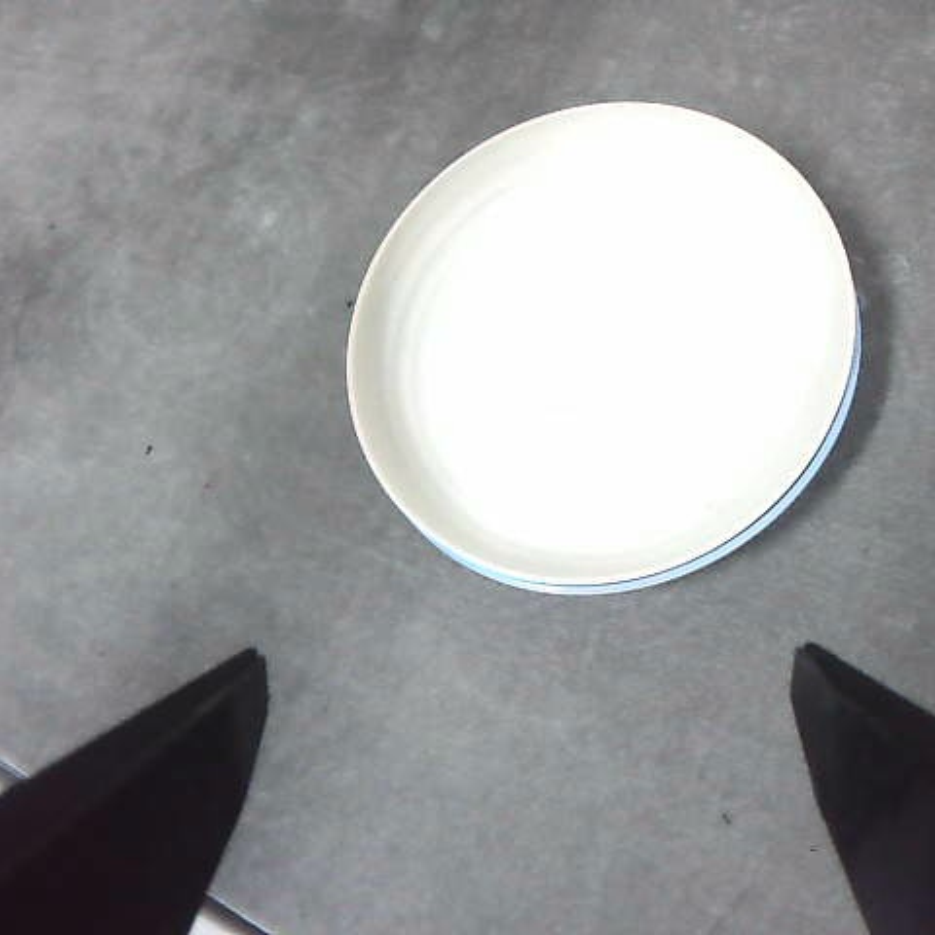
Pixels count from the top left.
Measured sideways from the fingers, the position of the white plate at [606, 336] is 0.033 meters right.
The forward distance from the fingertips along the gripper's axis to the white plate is 0.266 meters.
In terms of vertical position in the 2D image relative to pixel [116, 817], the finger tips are further up.
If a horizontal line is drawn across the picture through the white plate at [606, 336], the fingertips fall below it.
